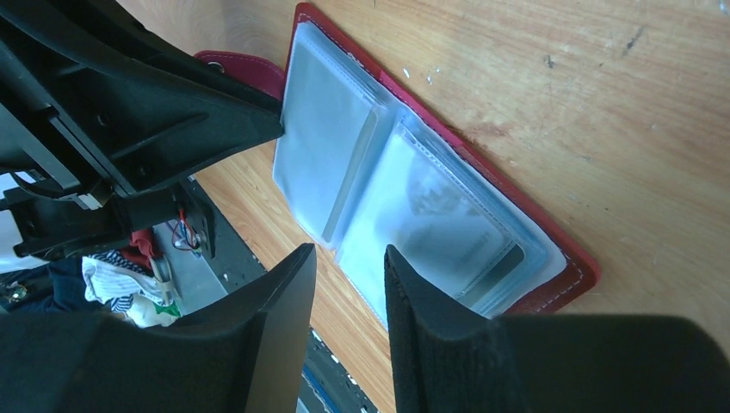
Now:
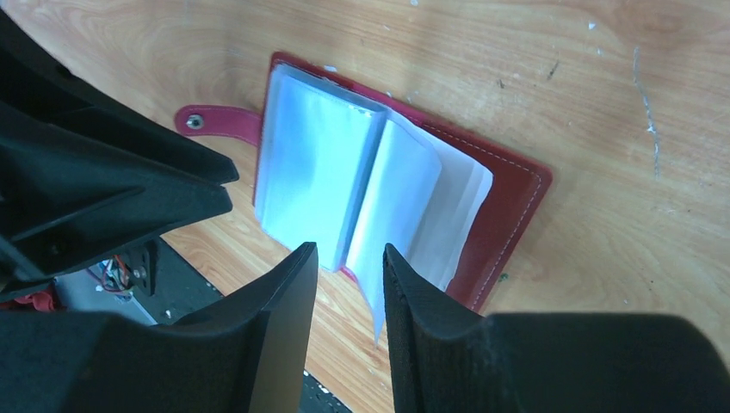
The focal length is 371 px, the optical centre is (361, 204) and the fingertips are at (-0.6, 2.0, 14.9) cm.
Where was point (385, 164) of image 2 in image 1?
[390, 163]
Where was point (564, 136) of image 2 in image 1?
[642, 146]
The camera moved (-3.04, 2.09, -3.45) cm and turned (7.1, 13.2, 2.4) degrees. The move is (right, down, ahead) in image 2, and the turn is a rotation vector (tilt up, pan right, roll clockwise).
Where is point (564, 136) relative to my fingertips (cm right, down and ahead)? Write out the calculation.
In image 1: (642, 146)
Lens distortion: small
Without the rotation = (642, 146) rotated by (-7.1, -13.2, -2.4) degrees = (522, 189)
Parallax in y = 189 - 136 = 53 px
Pixels from centre = 189 - 204 = -15 px
Depth = (focal length × move down - pixels from centre × move ahead) / parallax = (371 × 2.09 - (-15) × (-3.45)) / 53 = (775.39 - 51.75) / 53 = 723.64 / 53 = 13.7 cm
Right of the camera = (x - centre x) × depth / focal length = (564 - 361) × 13.7 / 371 = 7.5 cm
Down from the camera = (y - centre y) × depth / focal length = (136 - 204) × 13.7 / 371 = -2.5 cm
From the fingertips = (right, down, depth) - fingertips = (7.5, -2.5, 13.7) - (-0.6, 2.0, 14.9) = (8.1, -4.5, -1.2) cm
Would closing now pinch that exact spot? no
